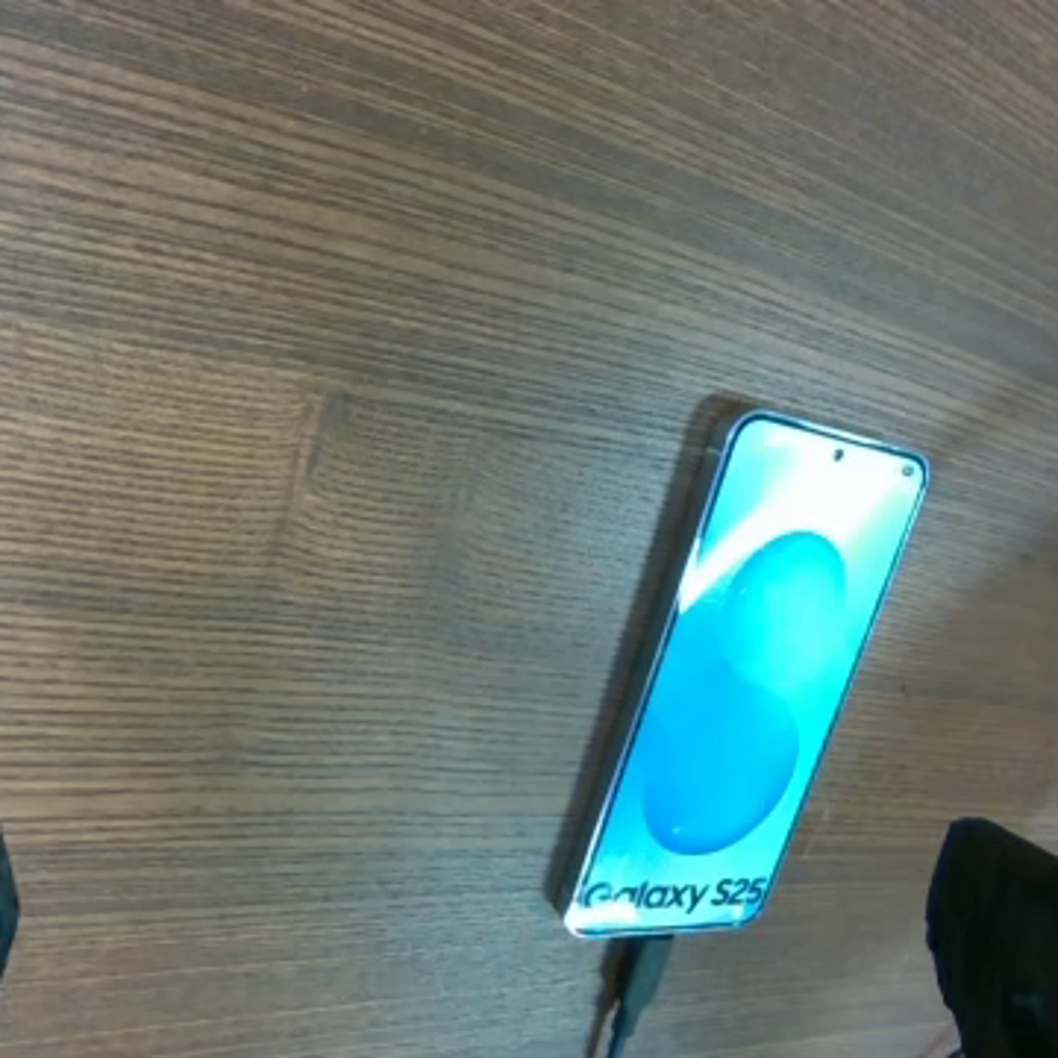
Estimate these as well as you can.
**Cropping away the half of the image with the phone, which half would be kept, right or left?**
left

**Which way should a virtual pan shift the view, right or left, so that the phone drifts toward the centre?**
right

